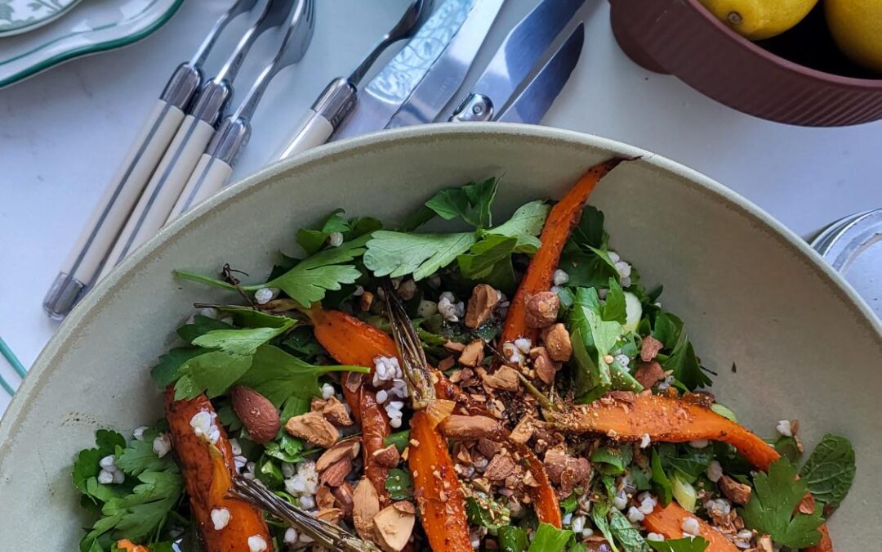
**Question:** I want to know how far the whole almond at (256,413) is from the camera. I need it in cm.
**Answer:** 43.9cm.

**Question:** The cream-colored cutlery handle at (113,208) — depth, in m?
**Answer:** 0.483m.

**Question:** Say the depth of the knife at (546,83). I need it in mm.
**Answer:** 496mm.

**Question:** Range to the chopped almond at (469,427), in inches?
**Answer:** 17.3in.

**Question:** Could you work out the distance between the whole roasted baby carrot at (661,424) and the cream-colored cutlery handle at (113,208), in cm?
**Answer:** 23.8cm.

